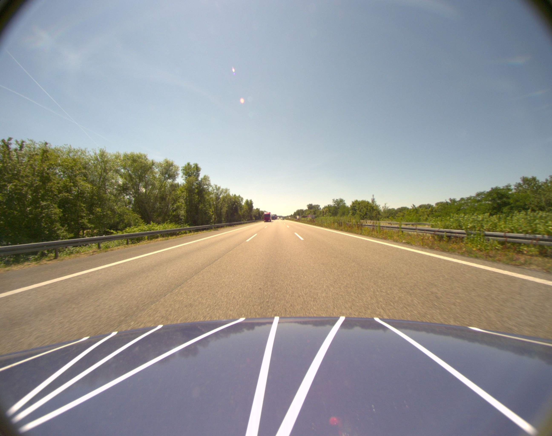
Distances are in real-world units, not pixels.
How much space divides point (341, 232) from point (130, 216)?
70.9 feet

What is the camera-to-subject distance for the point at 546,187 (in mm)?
25122

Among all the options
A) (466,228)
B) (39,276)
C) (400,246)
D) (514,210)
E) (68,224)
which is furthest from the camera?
(514,210)

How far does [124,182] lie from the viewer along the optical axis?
914 inches

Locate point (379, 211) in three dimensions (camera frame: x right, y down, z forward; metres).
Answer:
(38.16, -3.08, 72.10)

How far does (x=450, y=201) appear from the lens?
3605 cm

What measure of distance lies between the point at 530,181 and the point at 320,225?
28.3 m

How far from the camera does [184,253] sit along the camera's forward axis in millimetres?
9424

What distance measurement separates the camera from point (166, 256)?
361 inches

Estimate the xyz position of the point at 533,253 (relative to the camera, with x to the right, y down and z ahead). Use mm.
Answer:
(8226, 1076, 6215)

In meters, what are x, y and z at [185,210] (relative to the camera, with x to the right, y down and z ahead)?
(-13.16, -1.39, 27.92)

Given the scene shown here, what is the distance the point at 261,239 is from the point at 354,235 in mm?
7460

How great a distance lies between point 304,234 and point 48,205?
54.4 ft

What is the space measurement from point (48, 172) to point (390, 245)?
66.6 ft

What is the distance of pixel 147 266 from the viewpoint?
23.7ft

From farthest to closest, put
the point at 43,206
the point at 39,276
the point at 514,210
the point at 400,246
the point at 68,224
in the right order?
the point at 514,210, the point at 68,224, the point at 43,206, the point at 400,246, the point at 39,276

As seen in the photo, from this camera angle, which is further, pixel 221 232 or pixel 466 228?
pixel 221 232

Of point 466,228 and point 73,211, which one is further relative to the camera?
point 73,211

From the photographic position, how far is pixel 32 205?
36.5 feet

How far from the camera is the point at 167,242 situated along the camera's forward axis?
1472 centimetres

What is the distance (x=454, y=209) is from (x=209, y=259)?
42449mm

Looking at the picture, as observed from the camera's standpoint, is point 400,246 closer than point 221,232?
Yes

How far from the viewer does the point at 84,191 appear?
51.3 ft
